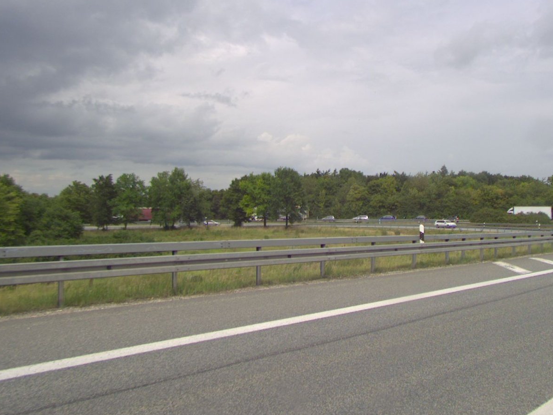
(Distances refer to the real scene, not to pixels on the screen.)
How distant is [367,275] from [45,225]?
54.4 metres

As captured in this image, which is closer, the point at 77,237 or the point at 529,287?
the point at 529,287

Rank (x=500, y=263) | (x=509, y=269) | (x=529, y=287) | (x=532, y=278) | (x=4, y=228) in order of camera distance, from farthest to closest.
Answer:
(x=4, y=228), (x=500, y=263), (x=509, y=269), (x=532, y=278), (x=529, y=287)

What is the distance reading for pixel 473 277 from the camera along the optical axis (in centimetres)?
1112

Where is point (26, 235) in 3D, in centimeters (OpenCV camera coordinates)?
(-2845, 319, 5547)

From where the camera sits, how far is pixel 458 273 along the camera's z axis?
11.8m

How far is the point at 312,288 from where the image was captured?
9.30 metres

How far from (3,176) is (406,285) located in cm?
5479

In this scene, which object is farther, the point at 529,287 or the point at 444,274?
the point at 444,274

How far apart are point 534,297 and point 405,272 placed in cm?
394

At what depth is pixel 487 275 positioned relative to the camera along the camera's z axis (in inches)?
451

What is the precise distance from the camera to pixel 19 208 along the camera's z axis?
53867 millimetres

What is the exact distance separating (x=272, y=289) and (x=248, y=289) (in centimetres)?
60

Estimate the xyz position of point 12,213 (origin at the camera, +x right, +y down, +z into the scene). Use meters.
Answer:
(-26.22, 0.58, 48.55)

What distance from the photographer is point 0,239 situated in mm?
47459

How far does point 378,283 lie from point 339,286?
1.08 metres

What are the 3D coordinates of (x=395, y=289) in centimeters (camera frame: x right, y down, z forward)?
(245, 160, 928)

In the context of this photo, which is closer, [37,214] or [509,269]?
[509,269]

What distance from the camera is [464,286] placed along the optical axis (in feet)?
31.4

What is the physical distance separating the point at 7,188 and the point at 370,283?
53.1 m

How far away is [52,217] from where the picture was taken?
59755mm

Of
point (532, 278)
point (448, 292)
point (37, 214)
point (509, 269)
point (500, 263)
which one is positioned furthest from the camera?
point (37, 214)

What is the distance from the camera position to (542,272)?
1200 cm
